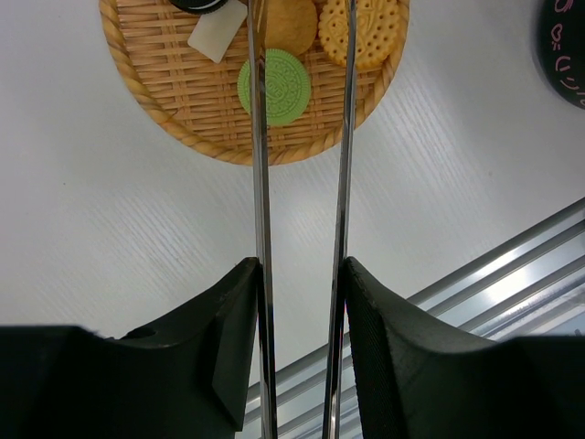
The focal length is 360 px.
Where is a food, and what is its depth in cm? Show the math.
Pixel: (291, 18)
Opposite edges: (267, 25), (316, 28)
Size in pixels = sqrt((316 - 267)^2 + (28 - 25)^2) = 49 px
Real size ≈ 3.0 cm
Distance from the camera = focal length * real size / size in pixels = 360 * 3.0 / 49 = 22.0 cm
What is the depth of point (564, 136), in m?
0.259
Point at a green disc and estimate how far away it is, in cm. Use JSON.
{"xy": [287, 77], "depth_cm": 21.4}
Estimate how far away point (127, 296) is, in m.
0.276
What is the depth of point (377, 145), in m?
0.253
